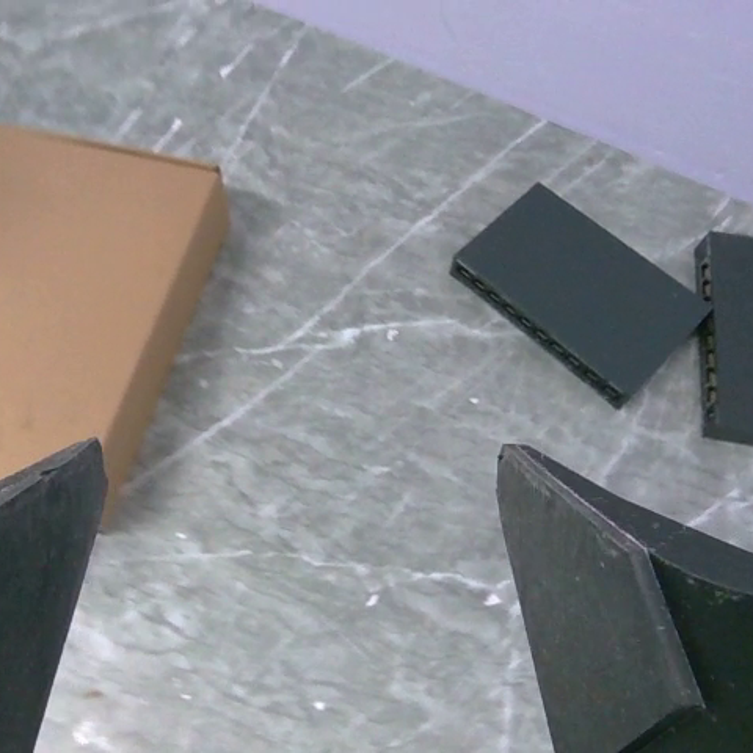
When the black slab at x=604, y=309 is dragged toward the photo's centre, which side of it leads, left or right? left
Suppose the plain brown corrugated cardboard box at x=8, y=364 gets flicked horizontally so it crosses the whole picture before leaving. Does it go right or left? right
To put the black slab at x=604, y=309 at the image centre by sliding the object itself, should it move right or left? left
